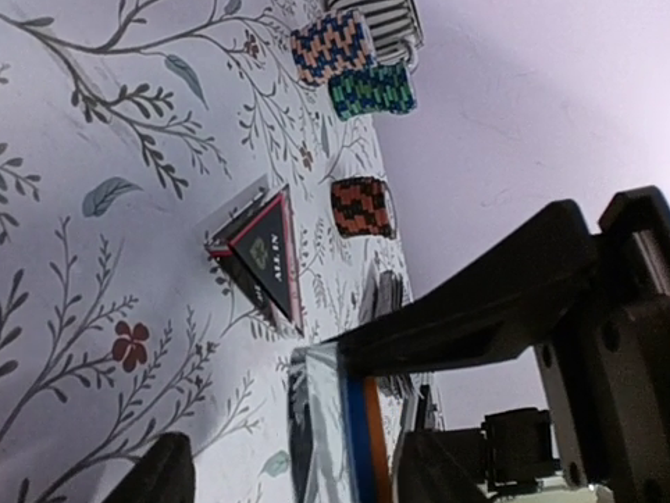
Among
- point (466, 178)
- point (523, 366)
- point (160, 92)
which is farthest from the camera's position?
point (523, 366)

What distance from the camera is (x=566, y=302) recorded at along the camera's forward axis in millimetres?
120

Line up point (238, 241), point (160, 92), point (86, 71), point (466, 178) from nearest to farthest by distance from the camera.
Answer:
point (86, 71), point (160, 92), point (238, 241), point (466, 178)

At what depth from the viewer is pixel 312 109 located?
0.29 m

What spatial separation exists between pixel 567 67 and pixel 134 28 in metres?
0.52

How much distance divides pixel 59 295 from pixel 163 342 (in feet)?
0.13

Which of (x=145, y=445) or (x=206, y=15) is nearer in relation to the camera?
(x=145, y=445)

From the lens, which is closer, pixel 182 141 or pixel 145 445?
pixel 145 445

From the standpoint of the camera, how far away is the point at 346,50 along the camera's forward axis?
0.26 meters

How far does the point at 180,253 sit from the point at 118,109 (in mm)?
47

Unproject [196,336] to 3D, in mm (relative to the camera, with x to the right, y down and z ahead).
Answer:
(-42, 27, 140)

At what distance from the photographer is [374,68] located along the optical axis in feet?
1.09

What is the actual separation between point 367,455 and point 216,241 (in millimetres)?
89

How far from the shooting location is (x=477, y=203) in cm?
56.9

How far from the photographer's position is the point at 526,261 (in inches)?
4.22

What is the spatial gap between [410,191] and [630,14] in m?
0.36

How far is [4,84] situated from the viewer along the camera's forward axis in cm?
8.0

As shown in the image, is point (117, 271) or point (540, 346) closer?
point (117, 271)

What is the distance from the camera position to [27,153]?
86mm

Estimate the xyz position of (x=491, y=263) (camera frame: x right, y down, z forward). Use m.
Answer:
(0.038, 0.003, 0.111)

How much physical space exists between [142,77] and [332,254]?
176 millimetres

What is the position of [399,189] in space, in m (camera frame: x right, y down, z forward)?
(0.081, -0.076, 0.584)

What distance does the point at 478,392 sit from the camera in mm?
652
